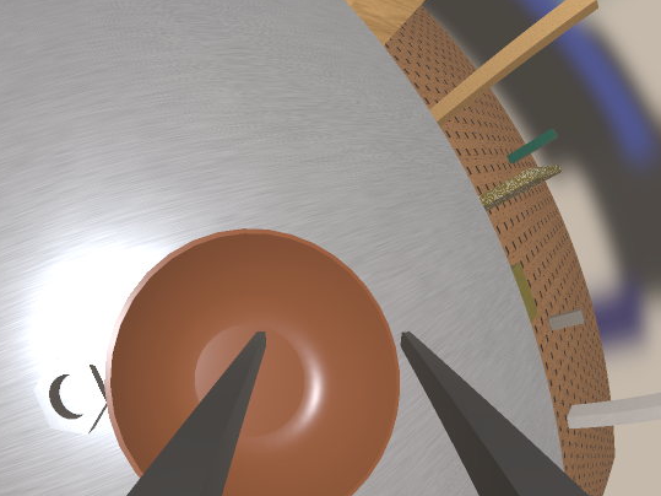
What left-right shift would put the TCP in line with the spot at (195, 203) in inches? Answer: It's 3.7 inches left.
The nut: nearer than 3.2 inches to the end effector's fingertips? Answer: No
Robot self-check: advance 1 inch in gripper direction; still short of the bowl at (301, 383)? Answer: Yes
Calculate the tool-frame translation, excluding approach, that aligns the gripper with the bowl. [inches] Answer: 0.7 inches left and 2.2 inches down should do it.
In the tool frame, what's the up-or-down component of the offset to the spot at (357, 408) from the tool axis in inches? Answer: It's 2.7 inches down.
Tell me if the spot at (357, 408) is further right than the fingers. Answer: Yes
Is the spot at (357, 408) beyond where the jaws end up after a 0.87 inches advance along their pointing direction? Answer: Yes
